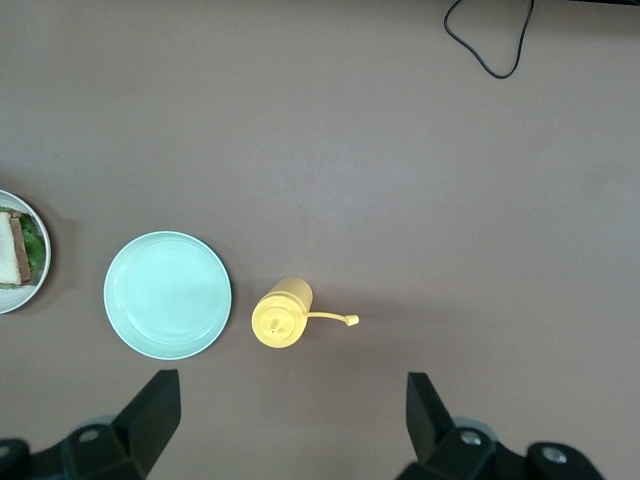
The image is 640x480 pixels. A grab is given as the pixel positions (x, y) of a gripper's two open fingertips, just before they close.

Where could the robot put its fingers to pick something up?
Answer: [[275, 285], [292, 347]]

